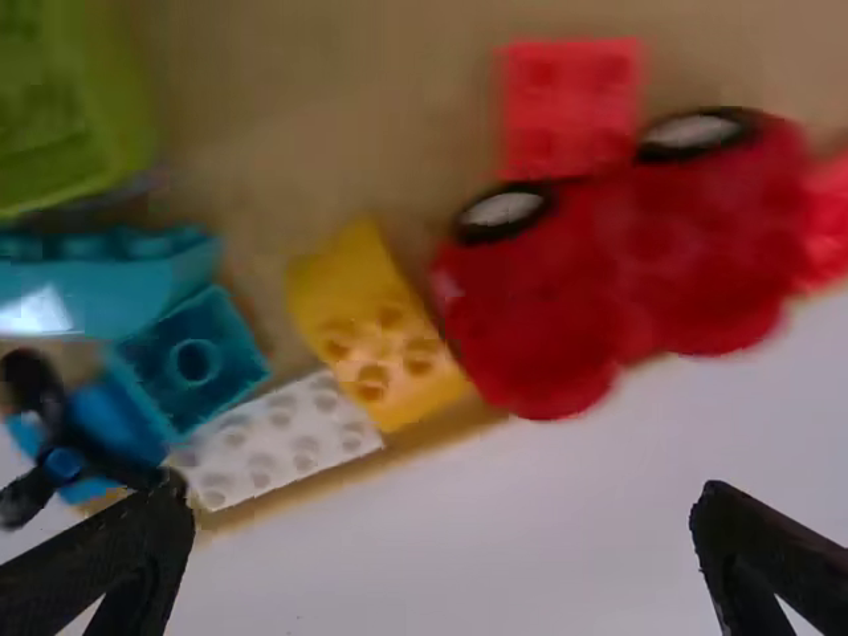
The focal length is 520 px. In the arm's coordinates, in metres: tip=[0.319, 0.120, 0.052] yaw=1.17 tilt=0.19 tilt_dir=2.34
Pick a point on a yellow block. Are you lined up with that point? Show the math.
Yellow block: pixel (375, 325)
Spot straight below the gripper: (421, 382)
Gap right in the image ≈ -0.012 m
Gap up in the image ≈ 0.019 m
Image right, in the arm's axes = (cos(yaw), sin(yaw)) = (cos(1.17), sin(1.17)) = (0.390, 0.921)
Image up, in the arm's axes = (-sin(yaw), cos(yaw)) = (-0.921, 0.390)
Move = gap right * image right + gap up * image up = -0.012 * (0.390, 0.921) + 0.019 * (-0.921, 0.390) = (-0.022, -0.004) m
Goal = tip + move = (0.319, 0.120) + (-0.022, -0.004) = (0.297, 0.116) m
Length of the move = sqrt((-0.022)^2 + (-0.004)^2) = 0.022 m
Lined up (within 0.02 m)? 0.022 >= 0.02, so no
